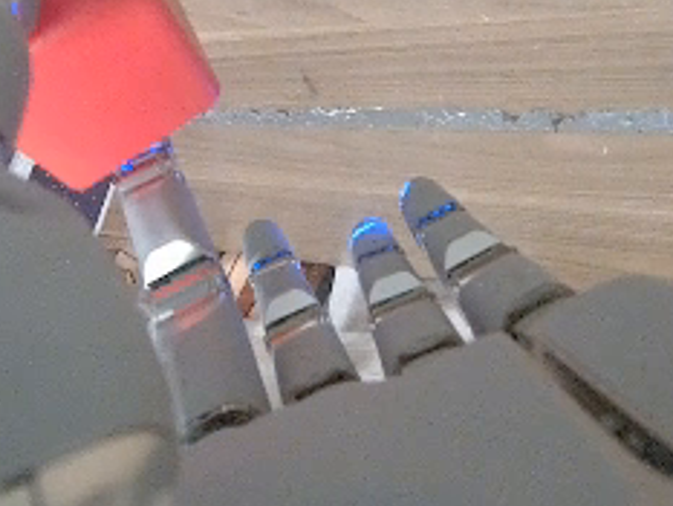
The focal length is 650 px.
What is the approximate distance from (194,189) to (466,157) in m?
0.263

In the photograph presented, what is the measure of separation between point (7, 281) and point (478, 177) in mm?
393

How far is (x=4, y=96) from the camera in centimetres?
8.1

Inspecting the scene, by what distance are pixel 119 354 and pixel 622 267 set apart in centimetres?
48.8

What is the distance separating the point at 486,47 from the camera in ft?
0.996

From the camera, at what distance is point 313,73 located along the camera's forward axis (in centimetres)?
35.8

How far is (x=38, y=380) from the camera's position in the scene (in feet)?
0.143

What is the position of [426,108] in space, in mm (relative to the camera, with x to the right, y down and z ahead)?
(49, -74, 361)

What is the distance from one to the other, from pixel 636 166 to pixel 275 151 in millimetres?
231

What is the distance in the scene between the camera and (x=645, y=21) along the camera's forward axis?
265 mm

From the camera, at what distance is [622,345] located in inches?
3.01

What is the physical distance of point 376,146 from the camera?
1.358 ft

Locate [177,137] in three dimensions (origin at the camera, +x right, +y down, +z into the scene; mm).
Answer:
(-120, -80, 478)

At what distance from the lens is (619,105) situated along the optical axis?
318 mm

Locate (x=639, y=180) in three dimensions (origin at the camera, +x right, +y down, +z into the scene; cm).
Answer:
(17.0, -3.8, 37.2)

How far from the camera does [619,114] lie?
32.4 centimetres

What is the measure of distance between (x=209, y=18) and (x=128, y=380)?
0.319 metres
